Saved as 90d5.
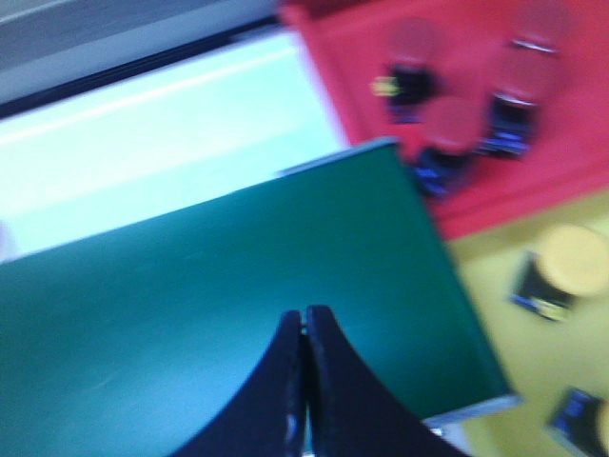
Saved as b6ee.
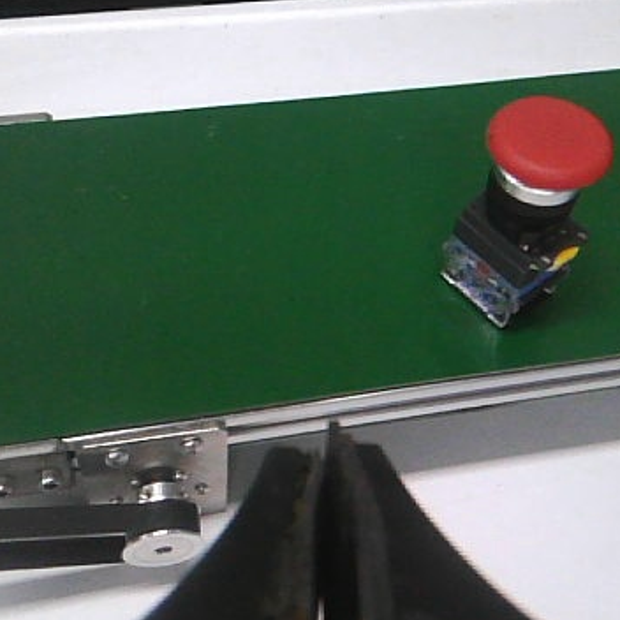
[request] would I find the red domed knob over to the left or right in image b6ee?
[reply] Right
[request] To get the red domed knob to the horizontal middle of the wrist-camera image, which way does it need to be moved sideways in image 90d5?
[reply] Left
